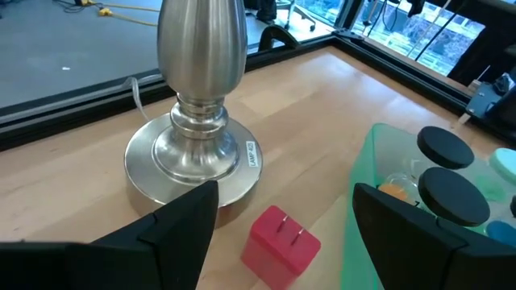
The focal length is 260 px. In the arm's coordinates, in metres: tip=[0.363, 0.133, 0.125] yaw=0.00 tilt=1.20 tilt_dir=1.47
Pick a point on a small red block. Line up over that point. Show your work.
Small red block: at (281, 243)
Where the gripper would land: below the image
Error right in the image ≈ 0.024 m
Error up in the image ≈ 0.019 m
Image right, in the arm's axes = (cos(yaw), sin(yaw)) = (cos(0.00), sin(0.00)) = (1.000, 0.000)
Image up, in the arm's axes = (-sin(yaw), cos(yaw)) = (0.000, 1.000)
Move = error right * image right + error up * image up = 0.024 * (1.000, 0.000) + 0.019 * (0.000, 1.000) = (0.024, 0.019) m
Target = tip + move = (0.363, 0.133) + (0.024, 0.019) = (0.387, 0.152) m
Length of the move = sqrt(0.024^2 + 0.019^2) = 0.031 m
Already lined up (within 0.02 m)? 0.031 >= 0.02, so no
